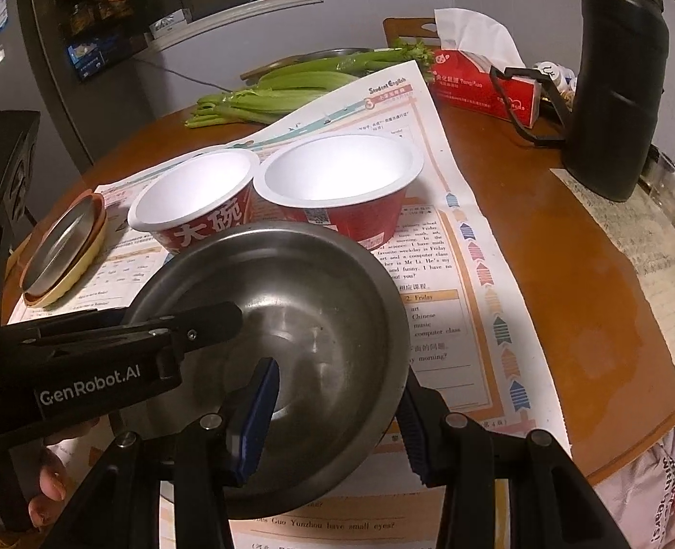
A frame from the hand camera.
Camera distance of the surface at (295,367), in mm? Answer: 145 mm
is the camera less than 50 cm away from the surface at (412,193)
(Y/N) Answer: Y
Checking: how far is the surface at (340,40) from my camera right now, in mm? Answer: 1048 mm
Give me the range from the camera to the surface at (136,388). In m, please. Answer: 0.067 m
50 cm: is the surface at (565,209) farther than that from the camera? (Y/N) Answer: N
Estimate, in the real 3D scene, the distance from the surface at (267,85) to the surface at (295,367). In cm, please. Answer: 41.1 cm
